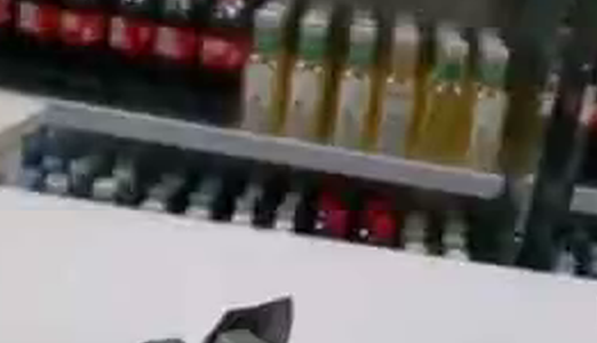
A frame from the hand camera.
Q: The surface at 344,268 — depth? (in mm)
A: Approx. 640 mm.
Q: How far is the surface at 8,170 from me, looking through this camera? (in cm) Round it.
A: Approx. 97 cm.
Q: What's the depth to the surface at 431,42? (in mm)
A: Approx. 1211 mm.
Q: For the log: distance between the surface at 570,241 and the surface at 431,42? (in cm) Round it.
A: Approx. 49 cm.
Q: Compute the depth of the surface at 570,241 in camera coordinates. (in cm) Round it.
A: Approx. 138 cm.
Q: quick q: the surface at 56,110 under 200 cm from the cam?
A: Yes.
